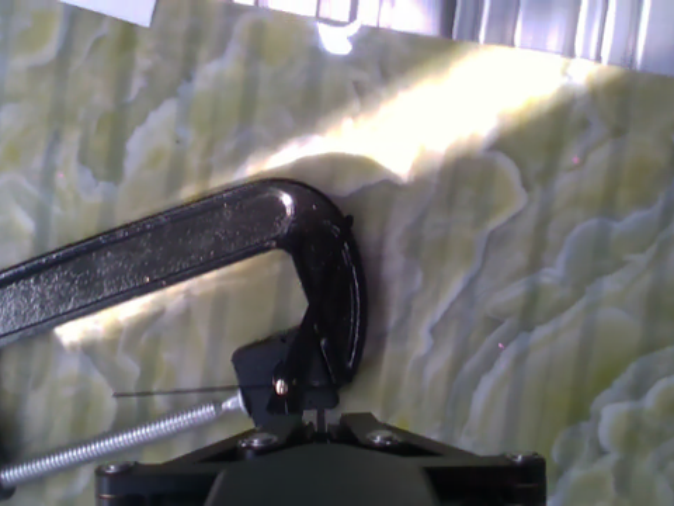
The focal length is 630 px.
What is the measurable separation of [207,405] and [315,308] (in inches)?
3.50

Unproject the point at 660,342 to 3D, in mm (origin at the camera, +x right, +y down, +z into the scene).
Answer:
(207, 57, 409)

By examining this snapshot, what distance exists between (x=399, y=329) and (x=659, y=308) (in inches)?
6.54

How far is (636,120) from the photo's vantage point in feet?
1.313

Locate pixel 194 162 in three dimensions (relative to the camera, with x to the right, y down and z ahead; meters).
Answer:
(-0.089, -0.057, 0.397)

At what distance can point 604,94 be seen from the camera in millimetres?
399

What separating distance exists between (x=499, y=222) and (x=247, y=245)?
159 mm

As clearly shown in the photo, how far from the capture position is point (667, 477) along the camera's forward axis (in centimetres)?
41.4

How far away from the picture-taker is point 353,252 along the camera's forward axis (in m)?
0.386

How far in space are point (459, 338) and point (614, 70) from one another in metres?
0.193

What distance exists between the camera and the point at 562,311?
0.407 m

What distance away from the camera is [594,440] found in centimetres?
41.2

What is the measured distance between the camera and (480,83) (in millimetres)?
397

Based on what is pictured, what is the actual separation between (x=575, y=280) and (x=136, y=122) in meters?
0.294

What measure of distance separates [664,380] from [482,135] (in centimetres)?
19.6

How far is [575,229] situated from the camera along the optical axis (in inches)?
15.89

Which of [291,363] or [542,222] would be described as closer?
[291,363]

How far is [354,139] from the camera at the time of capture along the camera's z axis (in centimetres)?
39.8

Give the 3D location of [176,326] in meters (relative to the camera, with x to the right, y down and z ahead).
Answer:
(-0.102, 0.047, 0.404)

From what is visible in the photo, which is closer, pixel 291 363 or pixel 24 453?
pixel 291 363
